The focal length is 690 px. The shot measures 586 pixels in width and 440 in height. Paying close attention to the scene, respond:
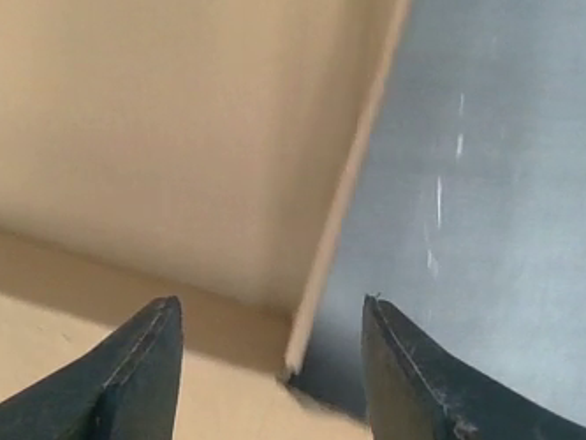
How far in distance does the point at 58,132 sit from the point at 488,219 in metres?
0.192

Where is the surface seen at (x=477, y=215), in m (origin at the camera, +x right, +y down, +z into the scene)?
(0.078, -0.002, 0.294)

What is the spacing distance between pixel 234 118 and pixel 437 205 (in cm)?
9.4

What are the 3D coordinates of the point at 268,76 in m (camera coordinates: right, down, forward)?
(-0.011, -0.061, 0.296)

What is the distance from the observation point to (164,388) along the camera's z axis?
129 millimetres

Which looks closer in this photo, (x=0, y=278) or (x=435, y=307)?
(x=0, y=278)

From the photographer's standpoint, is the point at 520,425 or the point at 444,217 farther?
the point at 444,217

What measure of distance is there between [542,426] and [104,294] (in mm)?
228

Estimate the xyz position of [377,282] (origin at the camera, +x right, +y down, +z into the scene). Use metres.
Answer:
(0.037, 0.027, 0.302)

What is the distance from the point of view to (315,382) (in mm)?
312

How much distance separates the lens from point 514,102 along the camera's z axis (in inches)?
11.29

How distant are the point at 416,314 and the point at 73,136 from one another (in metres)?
0.172

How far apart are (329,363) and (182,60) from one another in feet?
0.486

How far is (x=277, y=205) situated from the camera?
0.302 meters

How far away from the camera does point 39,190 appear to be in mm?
313

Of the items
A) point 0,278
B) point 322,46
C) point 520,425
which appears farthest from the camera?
point 322,46

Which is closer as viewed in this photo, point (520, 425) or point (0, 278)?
point (520, 425)

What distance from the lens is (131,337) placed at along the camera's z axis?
4.64 inches

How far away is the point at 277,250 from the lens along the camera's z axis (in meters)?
0.305

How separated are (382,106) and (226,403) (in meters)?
0.137

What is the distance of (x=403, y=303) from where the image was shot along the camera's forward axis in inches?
11.89

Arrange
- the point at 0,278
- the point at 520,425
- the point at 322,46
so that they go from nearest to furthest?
the point at 520,425
the point at 0,278
the point at 322,46

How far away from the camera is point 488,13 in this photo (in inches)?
11.16
